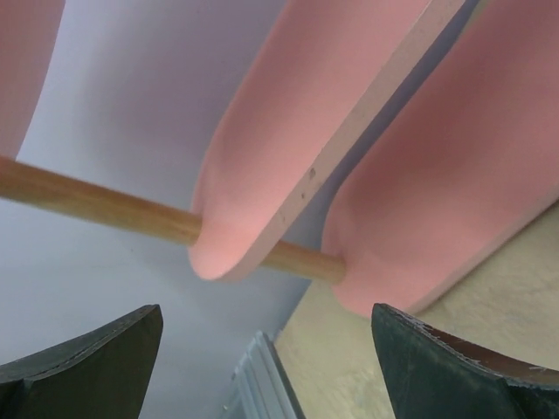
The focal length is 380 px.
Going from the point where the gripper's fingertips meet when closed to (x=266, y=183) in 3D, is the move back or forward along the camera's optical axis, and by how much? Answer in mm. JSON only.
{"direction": "forward", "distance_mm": 96}

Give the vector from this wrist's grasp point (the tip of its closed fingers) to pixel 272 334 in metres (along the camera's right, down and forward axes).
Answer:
(-0.005, 0.144, 0.401)

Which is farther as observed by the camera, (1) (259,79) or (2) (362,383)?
(2) (362,383)

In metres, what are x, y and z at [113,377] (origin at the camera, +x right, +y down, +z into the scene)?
(-0.043, 0.044, 0.097)

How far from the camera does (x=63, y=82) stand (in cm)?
33.7

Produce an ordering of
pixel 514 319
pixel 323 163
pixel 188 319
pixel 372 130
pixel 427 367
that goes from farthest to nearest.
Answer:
1. pixel 188 319
2. pixel 372 130
3. pixel 514 319
4. pixel 323 163
5. pixel 427 367

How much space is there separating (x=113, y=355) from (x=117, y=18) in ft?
1.07

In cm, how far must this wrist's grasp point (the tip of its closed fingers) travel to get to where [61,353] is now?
7.5

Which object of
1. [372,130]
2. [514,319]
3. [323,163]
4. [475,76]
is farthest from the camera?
[372,130]

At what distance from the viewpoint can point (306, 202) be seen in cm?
22.0

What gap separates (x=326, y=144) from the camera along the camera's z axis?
0.650 feet

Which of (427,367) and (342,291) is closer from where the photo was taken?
(427,367)

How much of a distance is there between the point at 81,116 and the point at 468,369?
379 mm

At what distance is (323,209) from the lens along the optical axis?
0.49m

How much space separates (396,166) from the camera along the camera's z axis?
38.8 centimetres

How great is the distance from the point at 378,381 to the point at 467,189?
197 mm

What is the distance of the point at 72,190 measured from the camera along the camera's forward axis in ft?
0.91

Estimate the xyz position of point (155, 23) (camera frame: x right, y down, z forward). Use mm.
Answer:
(-112, -168, 339)

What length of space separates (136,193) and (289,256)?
0.18m

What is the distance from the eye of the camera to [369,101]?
18.6 cm

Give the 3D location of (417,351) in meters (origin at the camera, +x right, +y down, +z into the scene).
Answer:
(0.037, 0.038, 0.102)

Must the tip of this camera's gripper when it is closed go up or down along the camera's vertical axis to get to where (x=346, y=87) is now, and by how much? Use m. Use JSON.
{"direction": "up", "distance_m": 0.101}

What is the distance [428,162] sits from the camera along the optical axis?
0.35 metres

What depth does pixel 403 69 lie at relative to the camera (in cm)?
17.9

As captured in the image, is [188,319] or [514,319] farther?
[188,319]

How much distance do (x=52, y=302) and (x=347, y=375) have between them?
0.34m

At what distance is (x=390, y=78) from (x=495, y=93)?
0.19 m
